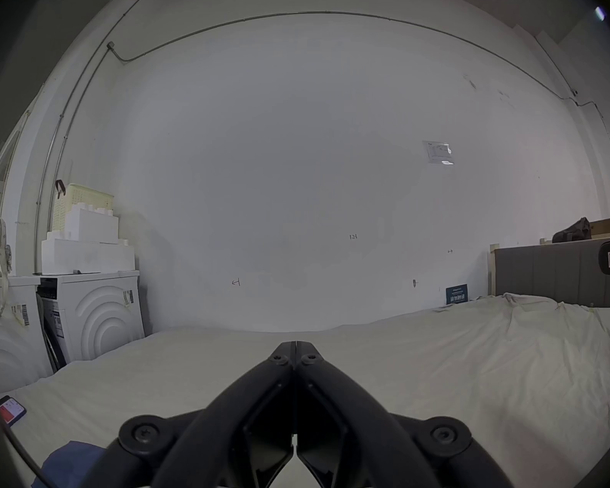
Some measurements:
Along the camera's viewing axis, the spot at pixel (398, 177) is 117 cm out.
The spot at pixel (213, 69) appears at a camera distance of 123 cm.
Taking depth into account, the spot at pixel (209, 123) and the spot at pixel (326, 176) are 84 cm apart.
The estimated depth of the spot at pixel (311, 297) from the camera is 111 cm.
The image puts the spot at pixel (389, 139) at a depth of 119 cm.
